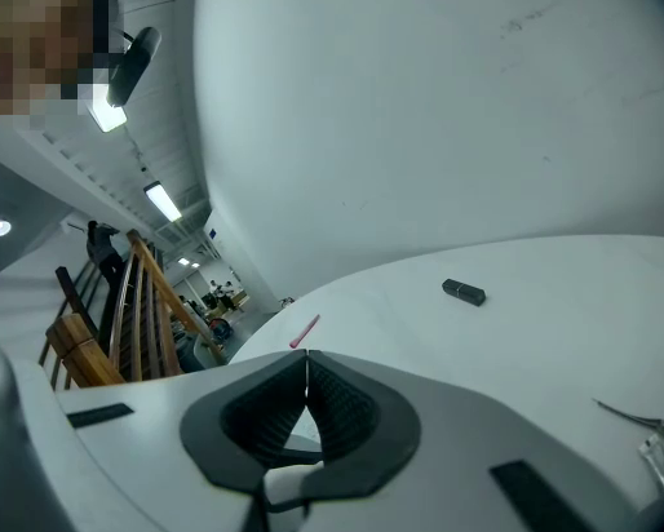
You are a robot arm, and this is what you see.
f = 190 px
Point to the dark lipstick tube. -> (464, 293)
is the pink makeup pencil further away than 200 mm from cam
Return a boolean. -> true
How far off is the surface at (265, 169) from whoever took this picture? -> 837 mm
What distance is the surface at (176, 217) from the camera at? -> 2425 mm
